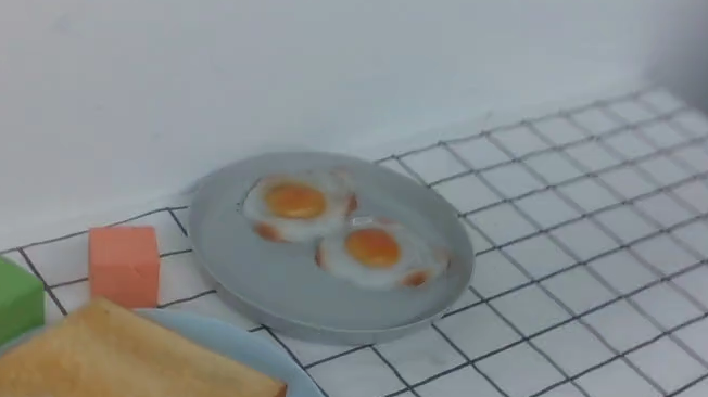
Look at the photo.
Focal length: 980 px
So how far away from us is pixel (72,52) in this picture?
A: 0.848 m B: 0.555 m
B
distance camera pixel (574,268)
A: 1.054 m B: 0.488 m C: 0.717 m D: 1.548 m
C
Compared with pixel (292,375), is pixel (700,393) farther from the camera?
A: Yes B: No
A
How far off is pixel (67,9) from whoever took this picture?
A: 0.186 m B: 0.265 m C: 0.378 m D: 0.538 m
D
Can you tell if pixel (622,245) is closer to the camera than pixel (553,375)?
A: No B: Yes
A
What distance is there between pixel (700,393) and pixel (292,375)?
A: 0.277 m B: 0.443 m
A
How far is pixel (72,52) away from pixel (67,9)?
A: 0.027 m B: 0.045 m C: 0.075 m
A
